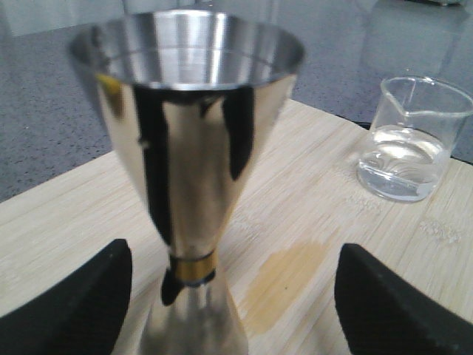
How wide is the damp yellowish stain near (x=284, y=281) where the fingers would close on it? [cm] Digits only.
2.1
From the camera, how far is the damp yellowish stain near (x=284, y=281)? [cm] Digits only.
16.5
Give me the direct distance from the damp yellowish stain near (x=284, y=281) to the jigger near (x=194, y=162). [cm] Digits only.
11.4
